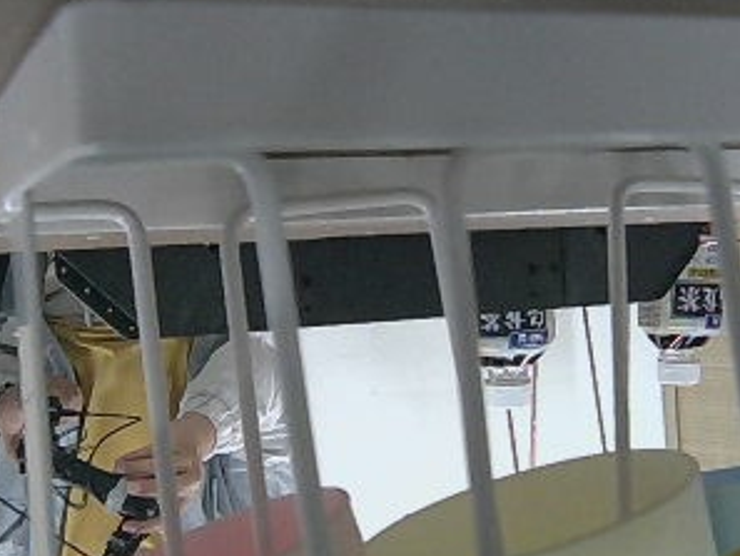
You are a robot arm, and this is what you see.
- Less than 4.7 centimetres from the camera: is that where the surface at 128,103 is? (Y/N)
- N
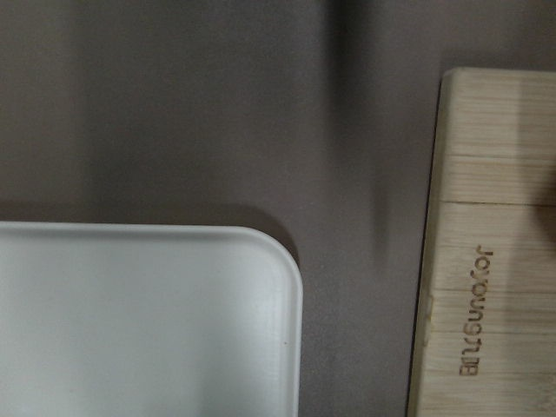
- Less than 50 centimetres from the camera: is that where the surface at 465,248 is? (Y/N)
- Y
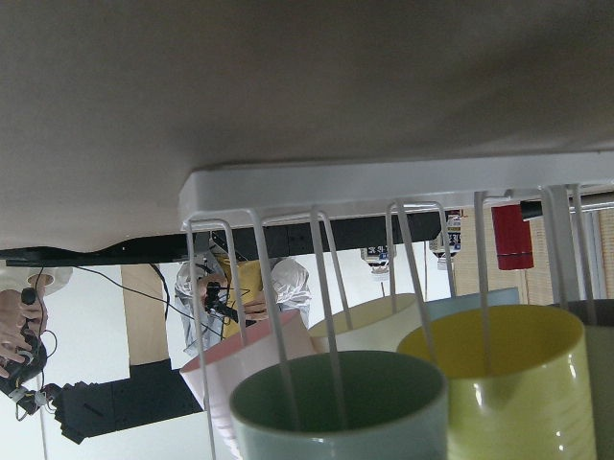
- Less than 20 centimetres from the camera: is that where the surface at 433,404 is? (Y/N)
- Y
